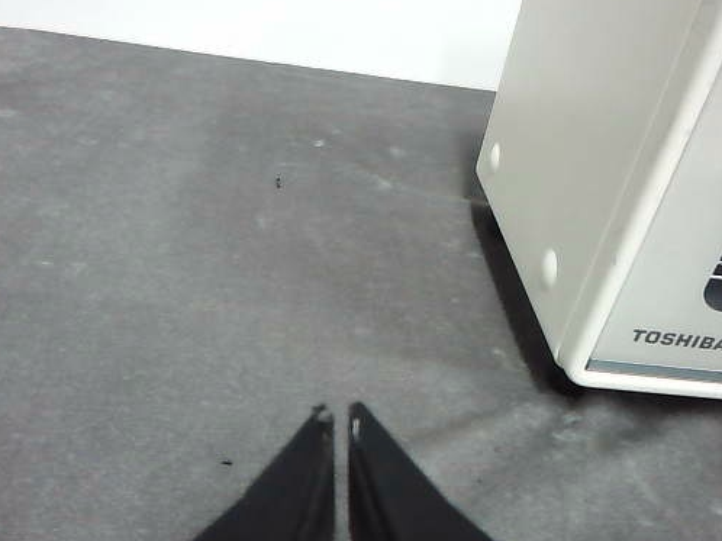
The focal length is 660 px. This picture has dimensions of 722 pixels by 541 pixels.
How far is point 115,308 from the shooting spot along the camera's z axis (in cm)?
32.7

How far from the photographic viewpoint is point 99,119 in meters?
0.515

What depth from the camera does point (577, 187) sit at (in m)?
0.289

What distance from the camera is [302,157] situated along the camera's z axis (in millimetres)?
510

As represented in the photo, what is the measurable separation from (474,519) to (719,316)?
0.128m

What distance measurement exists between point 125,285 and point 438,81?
482 millimetres

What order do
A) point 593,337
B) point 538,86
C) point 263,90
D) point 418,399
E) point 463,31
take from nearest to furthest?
point 593,337 → point 418,399 → point 538,86 → point 263,90 → point 463,31

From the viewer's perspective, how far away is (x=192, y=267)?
1.199ft

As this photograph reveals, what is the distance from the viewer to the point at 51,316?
1.031 ft

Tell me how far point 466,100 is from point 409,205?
26.1 centimetres

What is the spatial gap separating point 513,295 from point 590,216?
0.396ft

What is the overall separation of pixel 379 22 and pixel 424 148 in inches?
7.86

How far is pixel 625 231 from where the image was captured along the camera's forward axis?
0.248 m

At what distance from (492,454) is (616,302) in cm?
8.2

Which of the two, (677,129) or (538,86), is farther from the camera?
(538,86)

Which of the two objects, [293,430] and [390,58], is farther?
[390,58]

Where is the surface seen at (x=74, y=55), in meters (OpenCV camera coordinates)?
(-0.278, -0.209, 0.633)

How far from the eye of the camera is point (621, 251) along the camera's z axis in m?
0.252

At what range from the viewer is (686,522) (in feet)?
0.880

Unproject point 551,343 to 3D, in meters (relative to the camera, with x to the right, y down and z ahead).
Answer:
(0.086, 0.033, 0.302)

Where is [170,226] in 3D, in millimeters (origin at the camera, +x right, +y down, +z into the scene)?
(-116, -27, 398)

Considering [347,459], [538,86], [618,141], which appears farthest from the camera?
[538,86]

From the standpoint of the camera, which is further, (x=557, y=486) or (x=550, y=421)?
(x=550, y=421)
